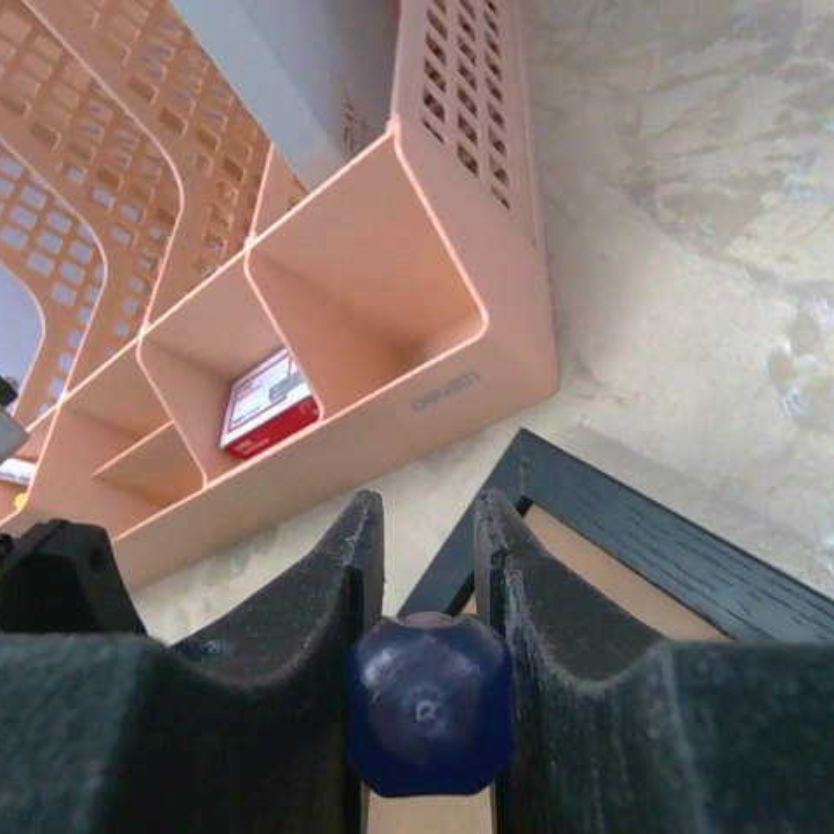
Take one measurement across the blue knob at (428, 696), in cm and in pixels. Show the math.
Actual size ~ 2.1 cm
Endpoints: (427, 613), (431, 792)
Apparent size = sqrt((431 - 427)**2 + (792 - 613)**2) = 179 px
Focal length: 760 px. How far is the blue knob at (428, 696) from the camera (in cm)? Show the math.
Depth = focal length * actual size / apparent size = 760 * 2.1 / 179 = 8.9 cm
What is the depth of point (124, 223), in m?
0.465
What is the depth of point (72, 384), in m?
0.396
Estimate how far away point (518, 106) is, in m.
0.365
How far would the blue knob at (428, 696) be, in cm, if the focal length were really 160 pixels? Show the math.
Depth = focal length * actual size / apparent size = 160 * 2.1 / 179 = 1.9 cm
